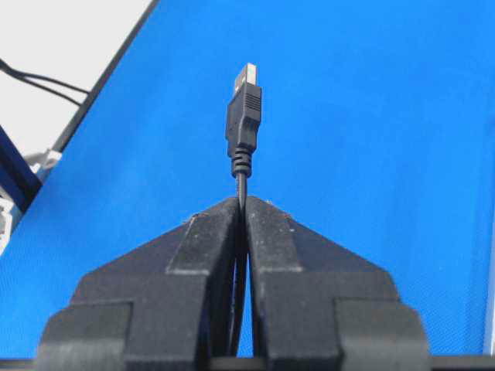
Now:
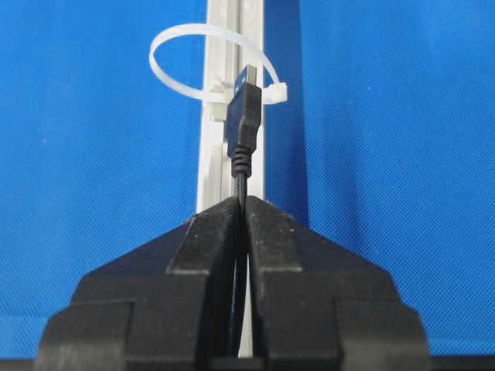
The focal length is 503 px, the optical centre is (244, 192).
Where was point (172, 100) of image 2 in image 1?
[449, 314]
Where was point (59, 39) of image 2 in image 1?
[339, 211]
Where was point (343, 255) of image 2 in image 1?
on the gripper
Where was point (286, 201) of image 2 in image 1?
out of view
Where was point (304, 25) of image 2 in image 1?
out of view
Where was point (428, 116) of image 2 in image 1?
out of view
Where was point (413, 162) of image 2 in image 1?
out of view
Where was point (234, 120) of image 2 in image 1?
moved
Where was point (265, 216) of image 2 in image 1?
on the gripper
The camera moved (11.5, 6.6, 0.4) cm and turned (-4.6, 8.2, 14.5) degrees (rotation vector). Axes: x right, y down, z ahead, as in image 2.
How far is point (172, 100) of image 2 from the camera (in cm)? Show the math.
In image 1: (449, 314)
Lens distortion: small
Without the rotation = (449, 314) rotated by (4.6, -8.2, -14.5) degrees = (385, 225)
Shift in x = 385 - 172 = 213 px
Pixels from centre = 385 - 244 = 141 px
Depth = (focal length · move right - pixels from centre · move ahead) / shift = (503 · 11.5 - 141 · 0.4) / 213 = (5784.5 - 56.4) / 213 = 5728.1 / 213 = 26.9 cm
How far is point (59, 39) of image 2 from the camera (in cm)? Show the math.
In image 1: (339, 211)
Lens distortion: small
Without the rotation = (339, 211) rotated by (4.6, -8.2, -14.5) degrees = (263, 156)
Shift in x = 263 - 59 = 204 px
Pixels from centre = 263 - 244 = 19 px
Depth = (focal length · move right - pixels from centre · move ahead) / shift = (503 · 11.5 - 19 · 0.4) / 204 = (5784.5 - 7.6) / 204 = 5776.9 / 204 = 28.3 cm
